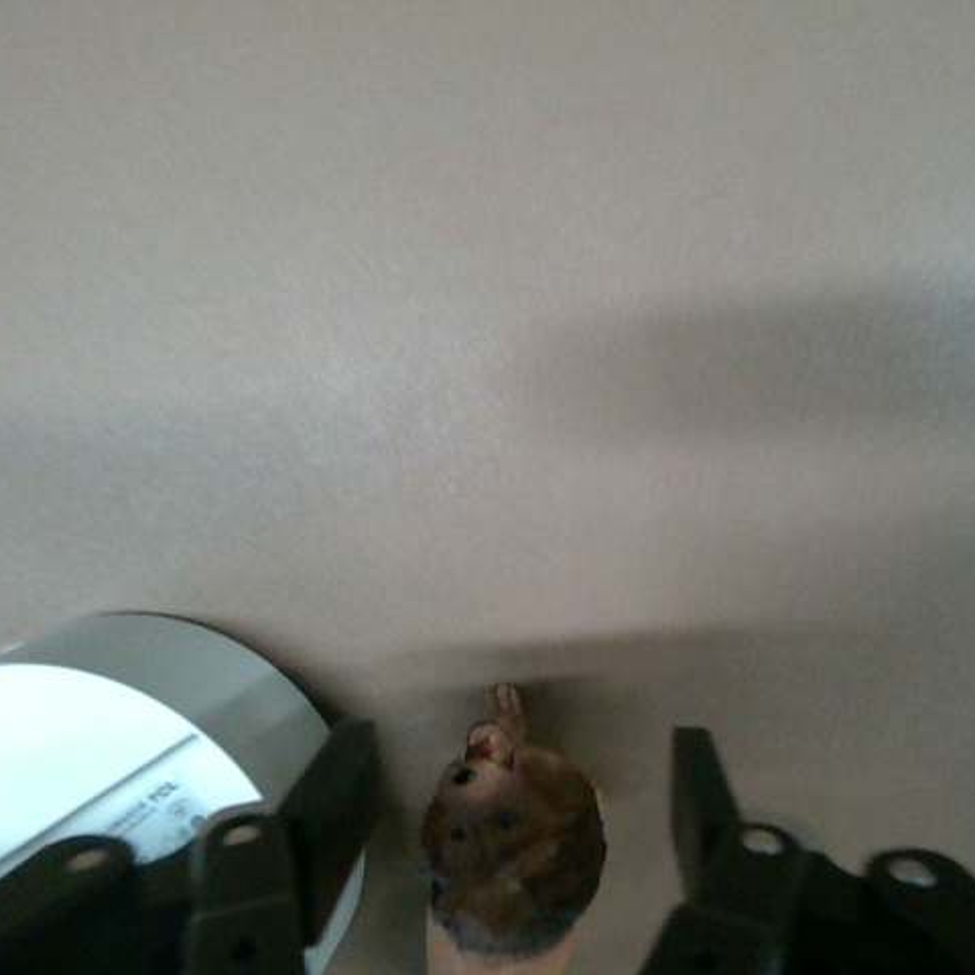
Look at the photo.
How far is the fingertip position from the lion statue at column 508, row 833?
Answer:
About 32 mm straight-line.
